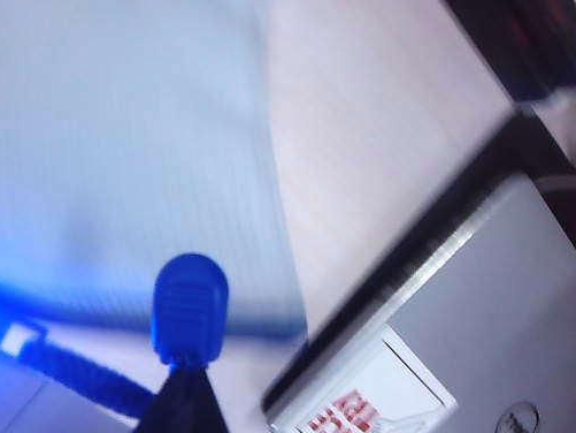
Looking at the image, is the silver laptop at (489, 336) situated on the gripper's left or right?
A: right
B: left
A
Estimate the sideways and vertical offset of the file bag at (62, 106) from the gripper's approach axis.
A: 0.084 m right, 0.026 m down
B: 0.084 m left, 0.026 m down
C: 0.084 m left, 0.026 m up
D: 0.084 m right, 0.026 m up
B
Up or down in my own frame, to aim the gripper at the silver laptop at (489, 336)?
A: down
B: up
A
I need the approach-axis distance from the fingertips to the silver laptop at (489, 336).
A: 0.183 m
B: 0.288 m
A
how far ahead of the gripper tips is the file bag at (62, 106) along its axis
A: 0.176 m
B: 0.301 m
A
